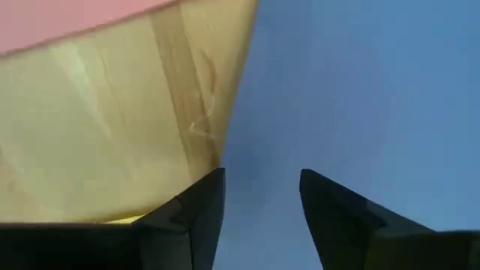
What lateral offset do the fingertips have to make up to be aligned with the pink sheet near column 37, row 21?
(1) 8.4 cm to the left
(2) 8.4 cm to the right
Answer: (1)
